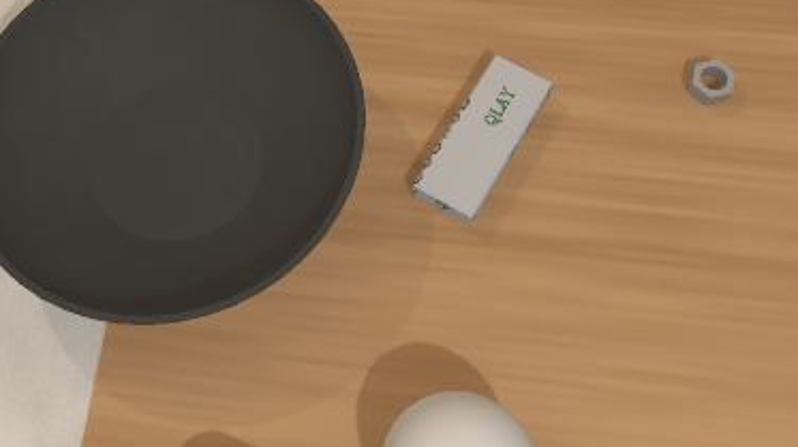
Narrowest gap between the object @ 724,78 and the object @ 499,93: 4.5cm
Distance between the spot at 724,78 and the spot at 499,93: 7.5cm
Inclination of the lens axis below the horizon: 71 deg
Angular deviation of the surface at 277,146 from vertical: 59 deg
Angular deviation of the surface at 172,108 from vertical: 90 deg
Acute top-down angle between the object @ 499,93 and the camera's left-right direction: 59 deg
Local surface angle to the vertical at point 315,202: 45 deg
